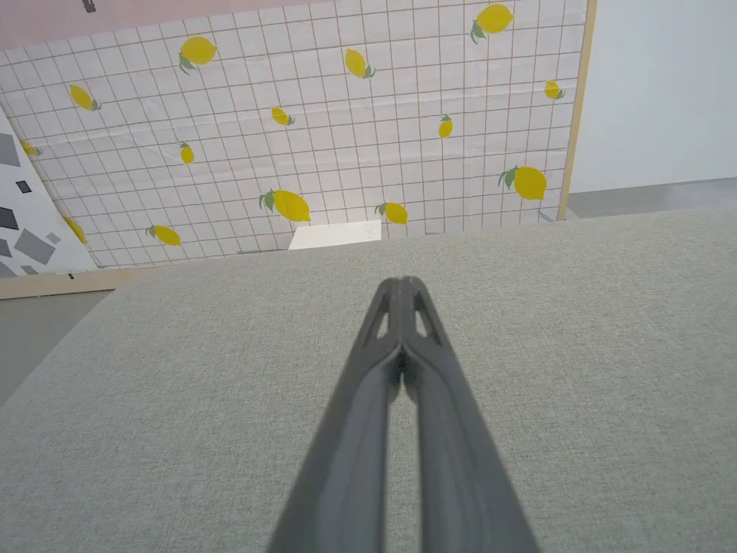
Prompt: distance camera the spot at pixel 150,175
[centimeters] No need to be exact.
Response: about 90 centimeters

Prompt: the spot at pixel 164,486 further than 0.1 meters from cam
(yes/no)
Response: yes

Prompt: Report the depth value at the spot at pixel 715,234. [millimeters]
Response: about 357 millimeters

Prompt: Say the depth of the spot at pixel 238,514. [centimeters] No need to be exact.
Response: about 21 centimeters

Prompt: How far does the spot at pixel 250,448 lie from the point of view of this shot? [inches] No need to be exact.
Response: about 9 inches

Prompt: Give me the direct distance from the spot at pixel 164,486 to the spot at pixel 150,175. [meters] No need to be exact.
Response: about 0.86 meters

